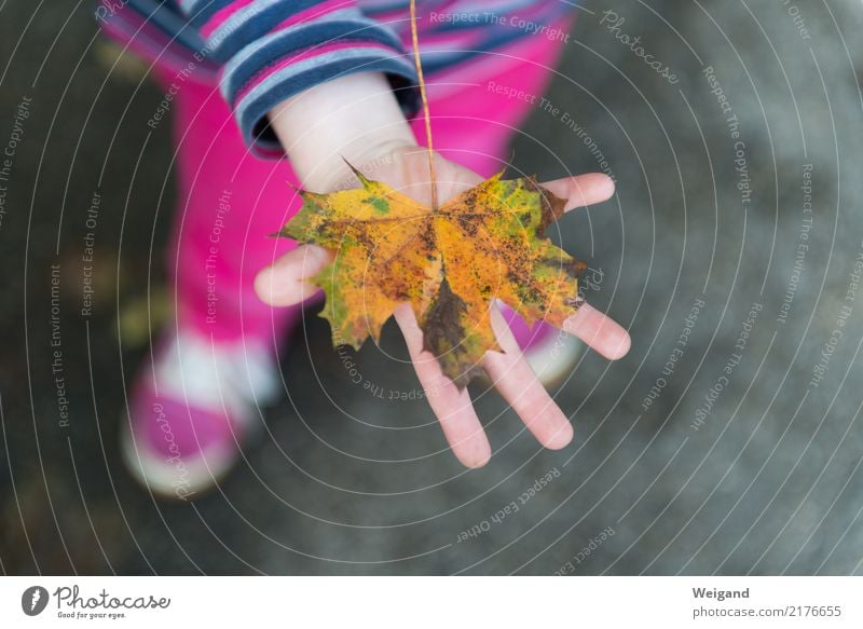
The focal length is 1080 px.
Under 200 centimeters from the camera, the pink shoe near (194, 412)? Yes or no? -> yes
